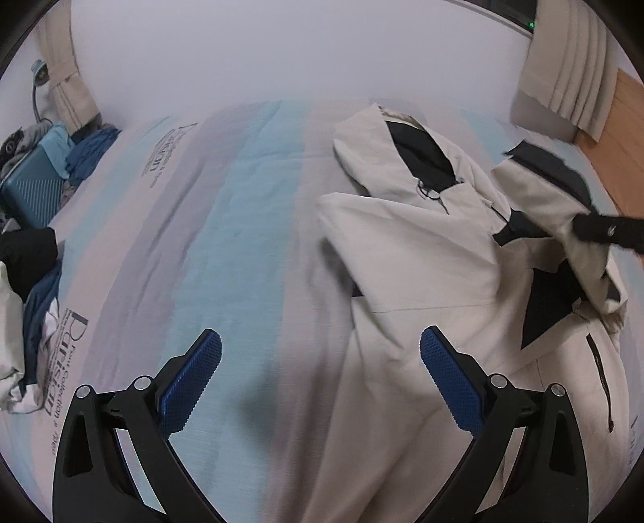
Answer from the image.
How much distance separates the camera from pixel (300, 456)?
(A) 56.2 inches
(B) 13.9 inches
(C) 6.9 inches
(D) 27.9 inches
(C)
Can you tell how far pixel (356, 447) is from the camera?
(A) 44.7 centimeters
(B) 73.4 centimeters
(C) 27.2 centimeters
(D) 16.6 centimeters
(D)
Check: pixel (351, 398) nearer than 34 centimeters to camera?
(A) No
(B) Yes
(B)
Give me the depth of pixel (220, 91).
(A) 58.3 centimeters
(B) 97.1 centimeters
(A)
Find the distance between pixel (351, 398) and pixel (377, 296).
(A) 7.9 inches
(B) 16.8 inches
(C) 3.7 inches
(C)
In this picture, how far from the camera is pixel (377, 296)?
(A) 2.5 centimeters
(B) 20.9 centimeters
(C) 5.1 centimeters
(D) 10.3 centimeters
(B)
